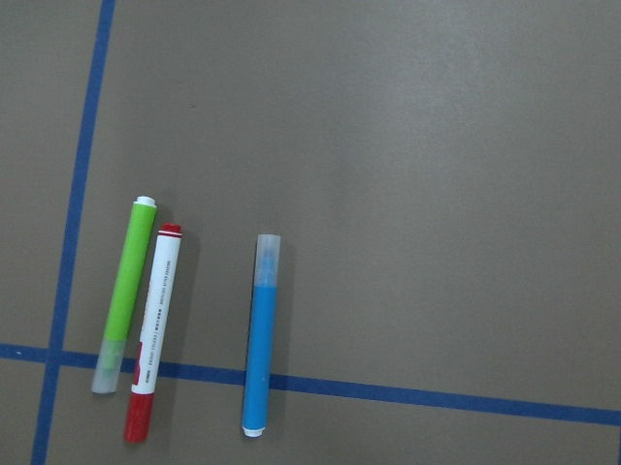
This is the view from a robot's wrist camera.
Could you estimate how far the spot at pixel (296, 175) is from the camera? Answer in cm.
Looks like 32 centimetres.
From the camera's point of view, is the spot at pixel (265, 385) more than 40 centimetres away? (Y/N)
N.
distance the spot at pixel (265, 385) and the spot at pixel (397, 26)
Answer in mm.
Just about 272 millimetres.
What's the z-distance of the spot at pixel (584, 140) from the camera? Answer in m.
I'd say 0.32 metres.
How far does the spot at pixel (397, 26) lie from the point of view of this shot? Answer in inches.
I'd estimate 13 inches.
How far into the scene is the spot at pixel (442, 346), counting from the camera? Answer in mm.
308 millimetres from the camera.
